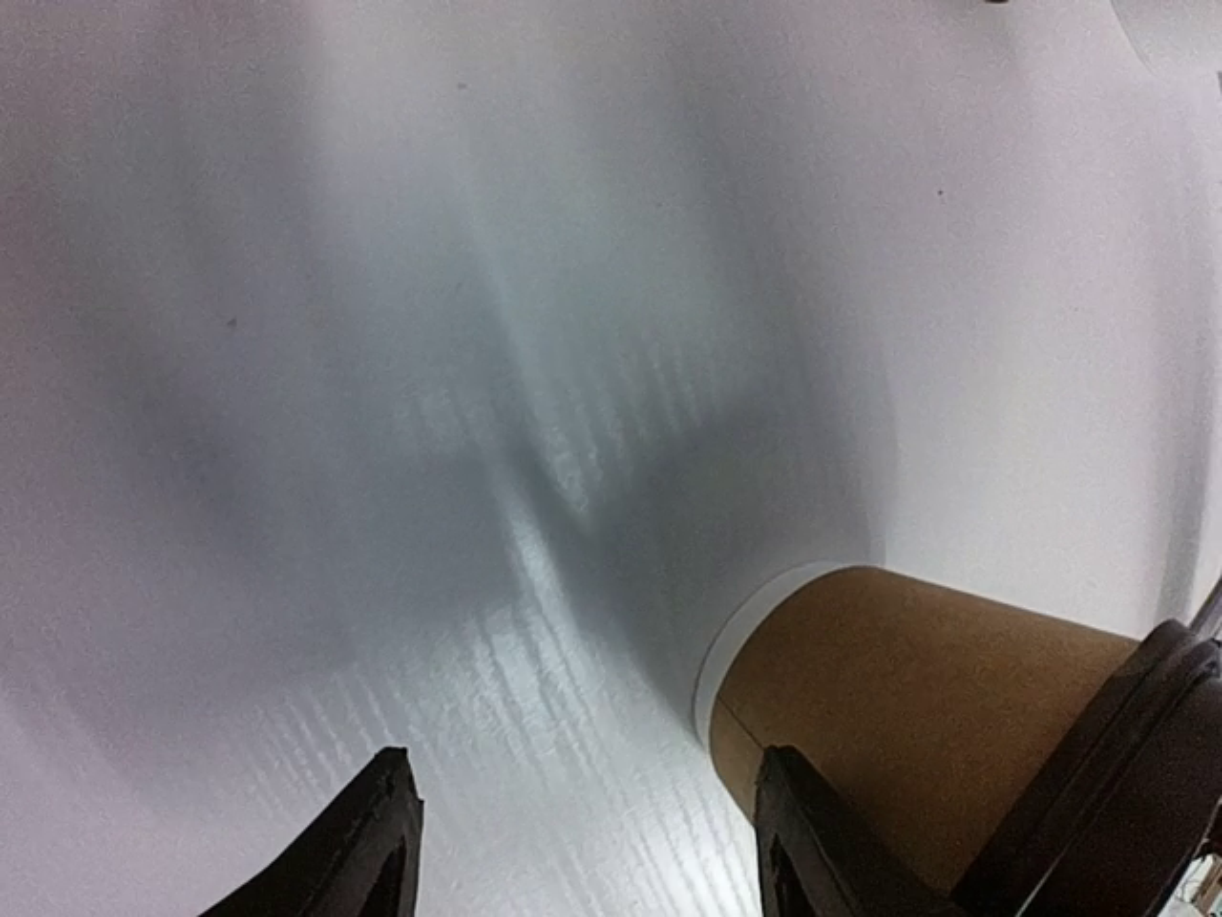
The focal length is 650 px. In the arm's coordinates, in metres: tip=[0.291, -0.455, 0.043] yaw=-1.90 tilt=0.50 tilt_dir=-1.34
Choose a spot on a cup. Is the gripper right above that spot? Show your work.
Cup: pixel (917, 698)
Where the gripper would land: (520, 684)
Gap right in the picture ~ 0.045 m
Gap up in the picture ~ 0.014 m (measured parallel to the ground, though from here the point appears below the landing spot)
Picture right, in the arm's axes = (cos(yaw), sin(yaw)) = (cos(-1.90), sin(-1.90)) = (-0.323, -0.946)
Picture up, in the arm's axes = (-sin(yaw), cos(yaw)) = (0.946, -0.323)
Move = gap right * picture right + gap up * picture up = 0.045 * (-0.323, -0.946) + 0.014 * (0.946, -0.323) = (-0.001, -0.047) m
New position = tip + move = (0.291, -0.455) + (-0.001, -0.047) = (0.290, -0.502) m
Length of the move = sqrt((-0.001)**2 + (-0.047)**2) = 0.047 m
Lined up (within 0.02 m)? 0.047 >= 0.02, so no
